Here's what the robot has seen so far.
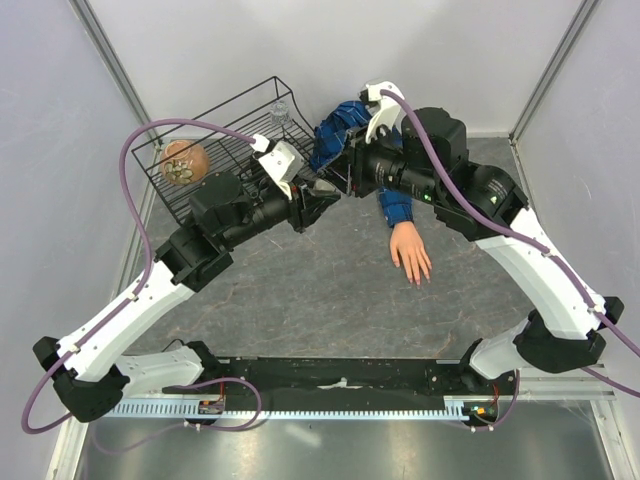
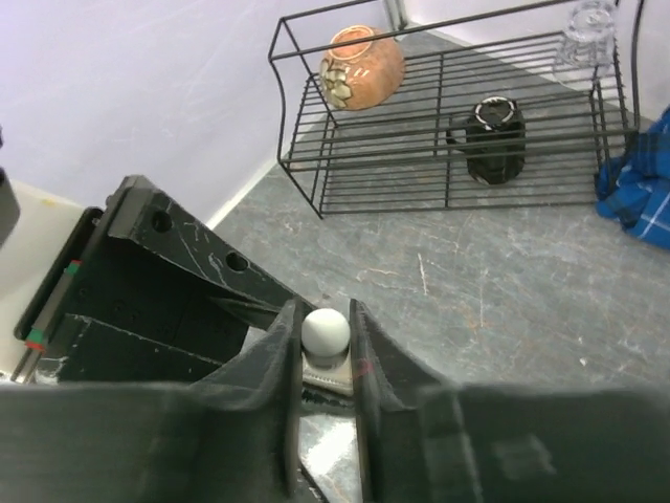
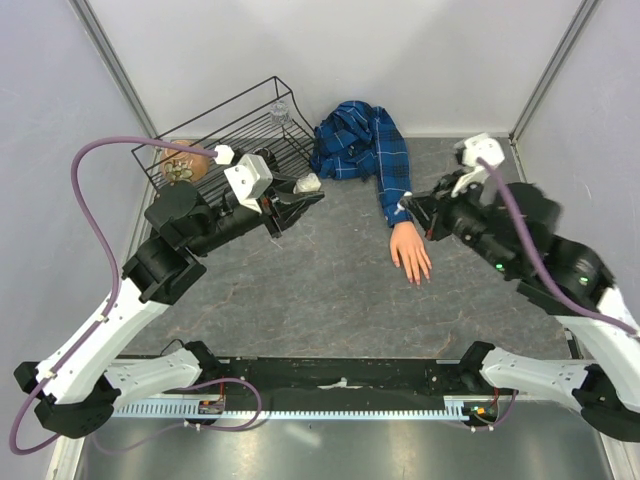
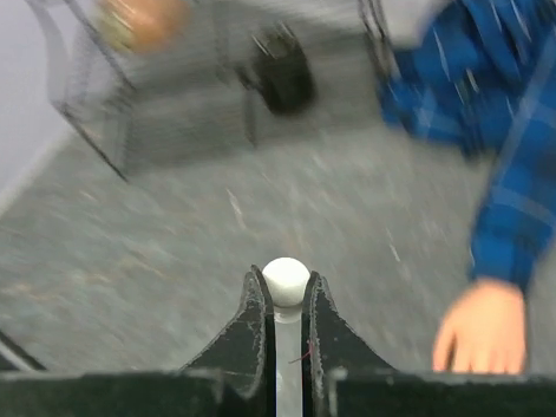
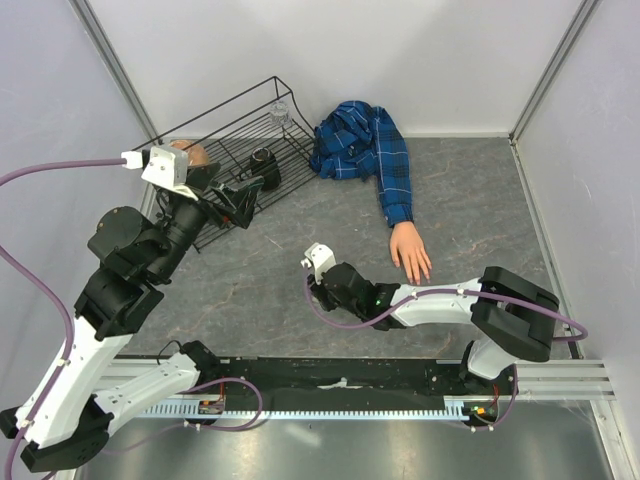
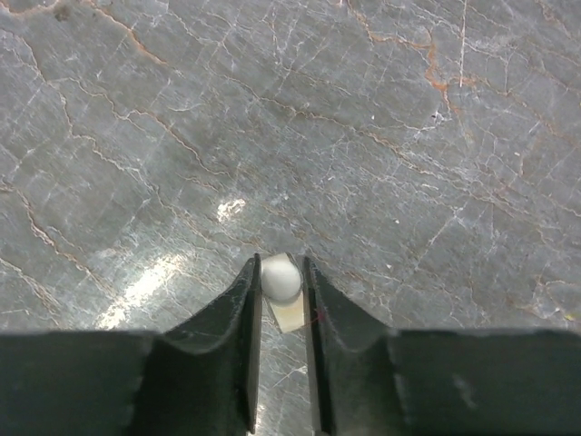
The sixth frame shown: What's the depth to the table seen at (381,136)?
20.9 cm
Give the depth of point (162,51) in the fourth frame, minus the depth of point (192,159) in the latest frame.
67.4 cm
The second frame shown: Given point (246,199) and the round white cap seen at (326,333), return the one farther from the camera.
Point (246,199)
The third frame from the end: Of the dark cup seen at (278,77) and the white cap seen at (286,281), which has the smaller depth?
The white cap
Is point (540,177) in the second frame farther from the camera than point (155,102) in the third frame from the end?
No
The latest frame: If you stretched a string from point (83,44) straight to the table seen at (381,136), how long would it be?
19.3 cm
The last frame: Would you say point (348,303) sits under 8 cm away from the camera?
No
